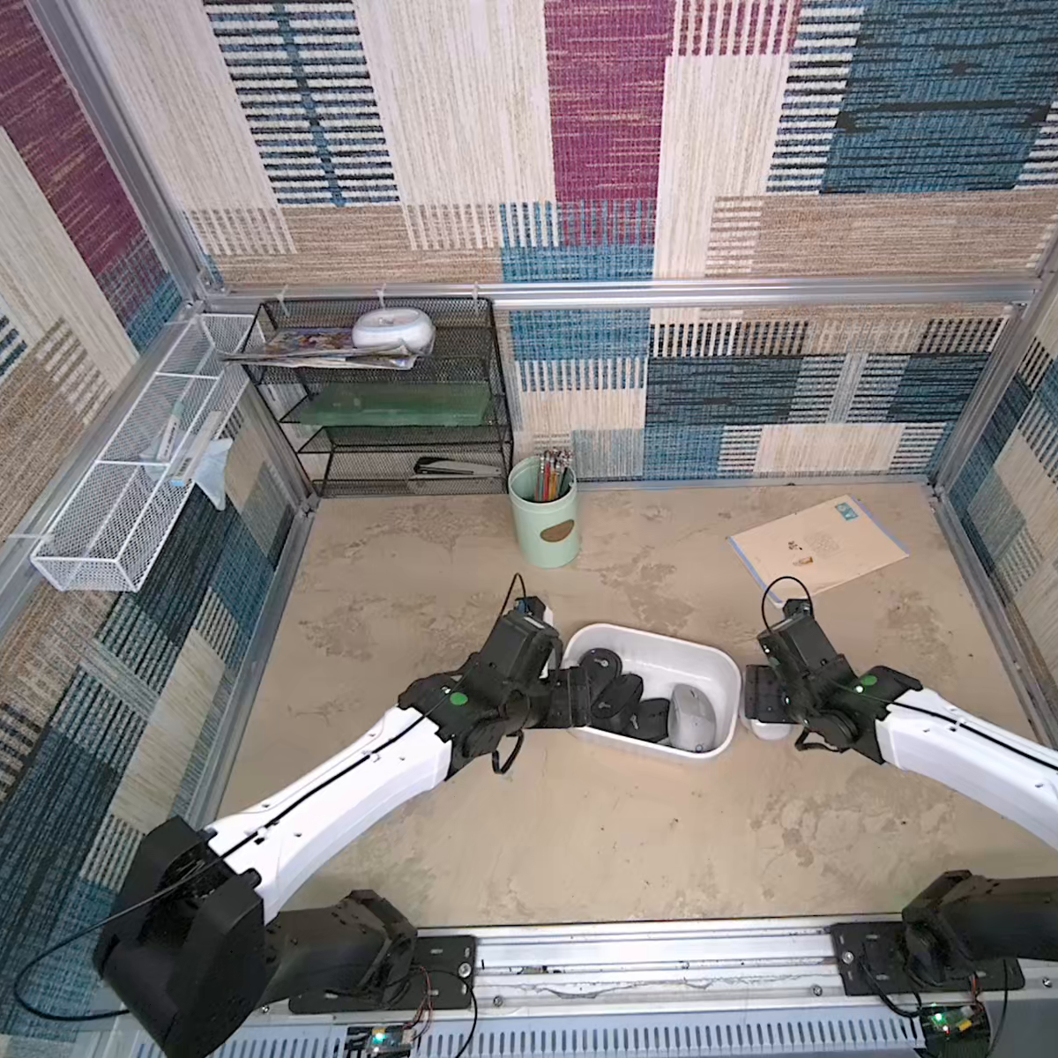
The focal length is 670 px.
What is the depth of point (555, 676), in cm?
74.2
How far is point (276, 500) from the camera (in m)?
1.188
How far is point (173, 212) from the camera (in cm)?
86.2
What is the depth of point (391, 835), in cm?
84.8
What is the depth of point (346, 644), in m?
1.025
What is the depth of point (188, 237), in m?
0.889
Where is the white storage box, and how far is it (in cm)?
(662, 661), 97.3 cm
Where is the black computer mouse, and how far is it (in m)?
(648, 721), 0.913 m
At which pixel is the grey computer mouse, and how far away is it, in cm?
(692, 720), 88.9 cm
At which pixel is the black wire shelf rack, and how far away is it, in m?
(390, 396), 1.096 m
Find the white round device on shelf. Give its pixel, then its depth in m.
(383, 328), 0.892 m
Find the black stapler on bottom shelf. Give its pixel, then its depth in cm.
(425, 465), 112.0 cm
